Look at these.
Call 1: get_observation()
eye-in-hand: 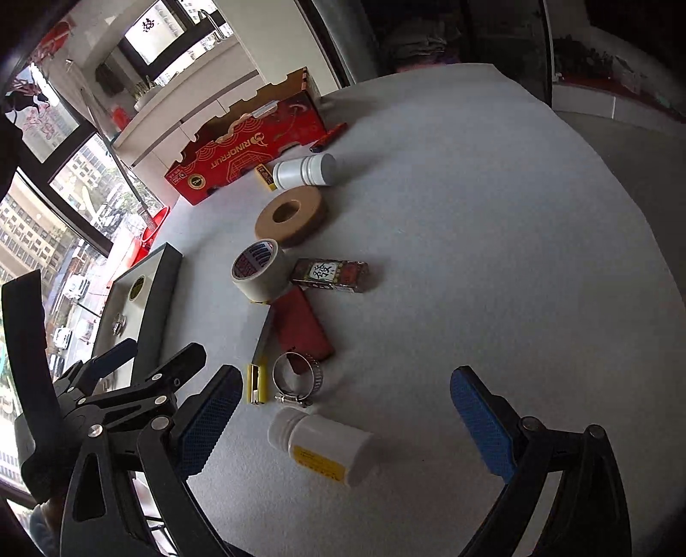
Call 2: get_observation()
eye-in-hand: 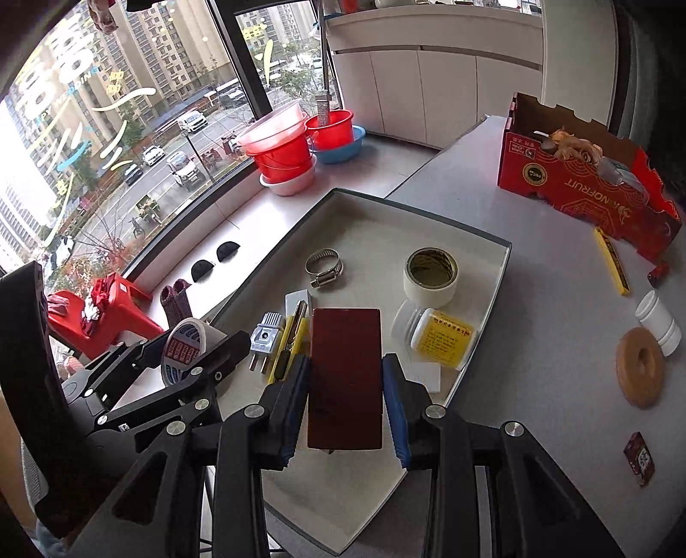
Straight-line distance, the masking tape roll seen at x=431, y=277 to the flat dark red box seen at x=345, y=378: 15.6cm.
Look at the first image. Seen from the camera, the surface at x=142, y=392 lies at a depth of 10.4cm.
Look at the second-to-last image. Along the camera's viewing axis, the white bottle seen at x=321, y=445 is 12.4cm out.
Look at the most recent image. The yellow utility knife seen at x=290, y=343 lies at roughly 21.3cm from the camera.
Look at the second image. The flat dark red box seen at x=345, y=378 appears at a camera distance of 11.2cm.
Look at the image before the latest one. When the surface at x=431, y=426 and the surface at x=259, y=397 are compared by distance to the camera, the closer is the surface at x=431, y=426.
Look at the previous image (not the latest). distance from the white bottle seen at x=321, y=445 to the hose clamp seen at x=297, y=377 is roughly 6.9cm
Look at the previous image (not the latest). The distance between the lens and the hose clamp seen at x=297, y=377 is 18.6cm.
